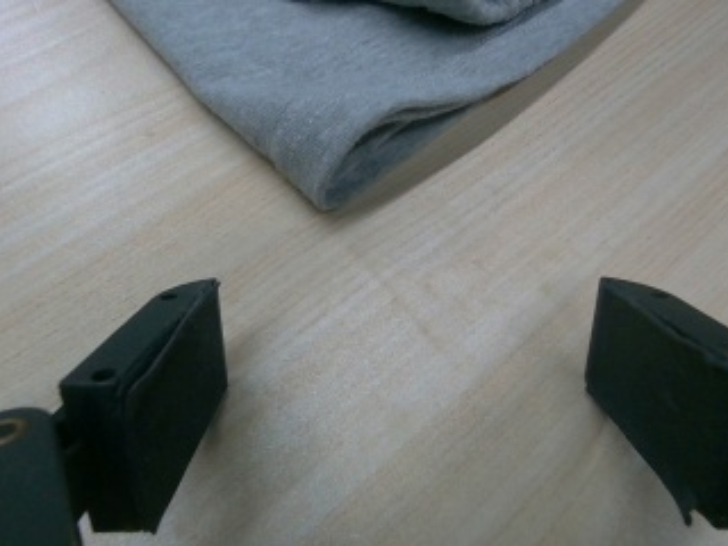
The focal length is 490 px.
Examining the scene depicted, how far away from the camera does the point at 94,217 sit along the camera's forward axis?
12.3 centimetres

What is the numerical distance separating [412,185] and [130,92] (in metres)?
0.090

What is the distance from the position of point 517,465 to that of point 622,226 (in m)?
0.067

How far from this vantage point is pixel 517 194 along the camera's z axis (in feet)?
0.421

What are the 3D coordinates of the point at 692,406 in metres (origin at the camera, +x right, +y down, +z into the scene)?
(0.044, 0.018, 0.065)

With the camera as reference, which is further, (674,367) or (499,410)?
(499,410)

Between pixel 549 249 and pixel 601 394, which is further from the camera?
pixel 549 249

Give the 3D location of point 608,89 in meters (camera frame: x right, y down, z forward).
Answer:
(0.075, -0.056, 0.150)

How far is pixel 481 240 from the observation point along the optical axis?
12.1 centimetres

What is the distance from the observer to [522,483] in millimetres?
93

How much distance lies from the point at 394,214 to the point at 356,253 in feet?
0.050

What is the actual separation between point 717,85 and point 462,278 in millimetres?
112

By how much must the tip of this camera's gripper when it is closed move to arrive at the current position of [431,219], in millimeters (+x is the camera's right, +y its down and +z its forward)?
(6, -20, 12)

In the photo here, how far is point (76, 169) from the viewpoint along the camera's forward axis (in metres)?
0.131

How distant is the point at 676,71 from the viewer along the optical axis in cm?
15.5

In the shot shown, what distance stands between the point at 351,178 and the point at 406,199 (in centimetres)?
1.5

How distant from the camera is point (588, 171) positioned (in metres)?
0.132

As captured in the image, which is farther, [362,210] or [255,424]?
[362,210]

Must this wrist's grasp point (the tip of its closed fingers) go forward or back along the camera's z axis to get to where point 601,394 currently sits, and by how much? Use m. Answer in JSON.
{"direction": "back", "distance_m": 0.020}

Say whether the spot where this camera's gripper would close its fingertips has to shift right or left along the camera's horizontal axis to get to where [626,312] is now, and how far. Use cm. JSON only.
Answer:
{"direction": "right", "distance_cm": 3.0}

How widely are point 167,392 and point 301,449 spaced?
0.036m

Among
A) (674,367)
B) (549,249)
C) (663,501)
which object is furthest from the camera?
(549,249)

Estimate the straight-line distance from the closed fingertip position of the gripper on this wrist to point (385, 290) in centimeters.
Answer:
0.7

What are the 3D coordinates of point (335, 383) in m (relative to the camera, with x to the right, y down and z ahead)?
(-0.006, 0.023, 0.102)

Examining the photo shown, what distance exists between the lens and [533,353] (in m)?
0.106

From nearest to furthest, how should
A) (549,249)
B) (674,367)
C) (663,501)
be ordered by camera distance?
(674,367), (663,501), (549,249)

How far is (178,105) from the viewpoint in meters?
0.144
